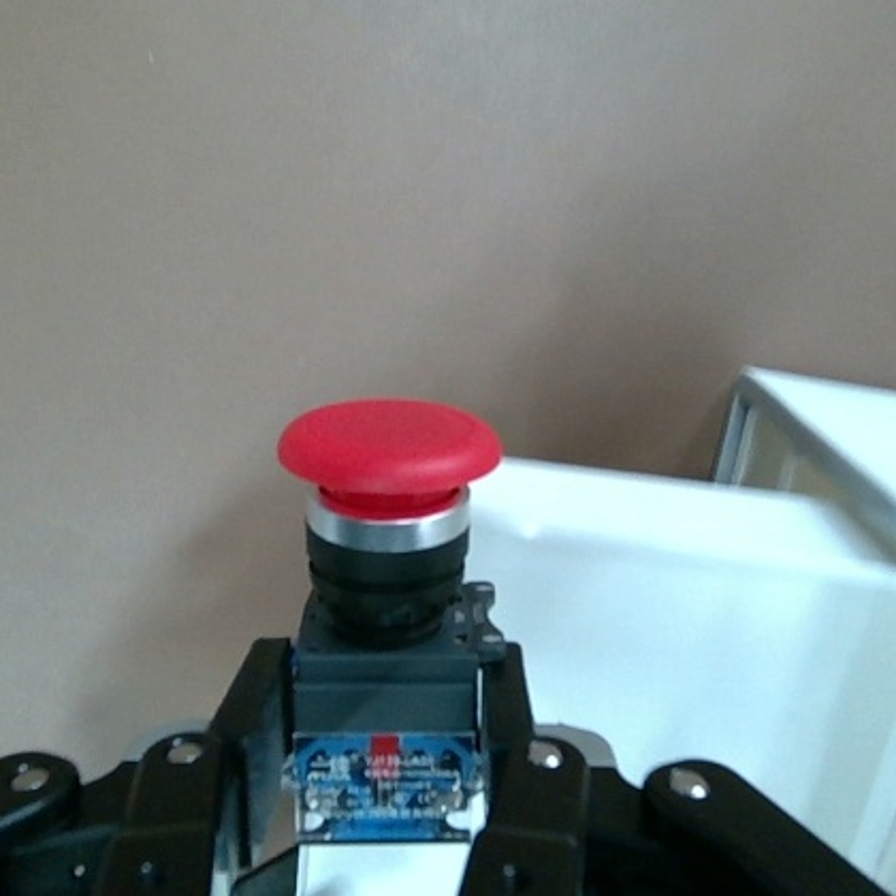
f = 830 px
The true width of the red cap is 3.8 cm.
The camera depth at the red cap is 13.8 cm.
